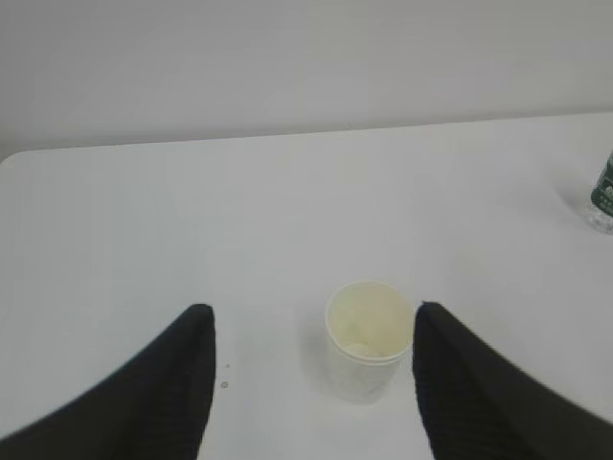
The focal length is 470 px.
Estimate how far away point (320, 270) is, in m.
0.51
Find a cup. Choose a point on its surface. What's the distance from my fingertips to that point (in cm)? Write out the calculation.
Where the fingertips would meet: pixel (315, 338), depth: about 12.0 cm
Cup: pixel (369, 315), depth: about 41.4 cm
Forward = object depth - fingertip depth = 41.4 - 12.0 = 29.4 cm
Right of the fingertips: about 5.3 cm
Down from the fingertips: about 5.7 cm
Straight-line distance = sqrt(forward^2 + right^2 + down^2) = sqrt(29.4^2 + 5.3^2 + 5.7^2) = 30.4 cm
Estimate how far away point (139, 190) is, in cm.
60.1
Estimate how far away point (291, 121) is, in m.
0.71
